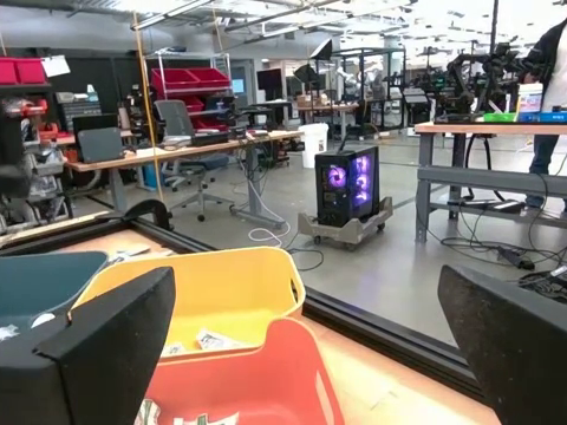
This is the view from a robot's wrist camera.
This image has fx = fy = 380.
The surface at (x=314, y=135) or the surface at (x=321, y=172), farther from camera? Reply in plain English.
The surface at (x=314, y=135) is the more distant one.
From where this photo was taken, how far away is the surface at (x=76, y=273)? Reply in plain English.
About 0.46 meters.
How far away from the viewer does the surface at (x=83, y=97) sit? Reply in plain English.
I'd estimate 3.63 meters.
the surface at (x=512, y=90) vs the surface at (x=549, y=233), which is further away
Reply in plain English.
It's the surface at (x=549, y=233).
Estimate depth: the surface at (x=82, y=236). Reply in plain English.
Depth: 0.77 meters.
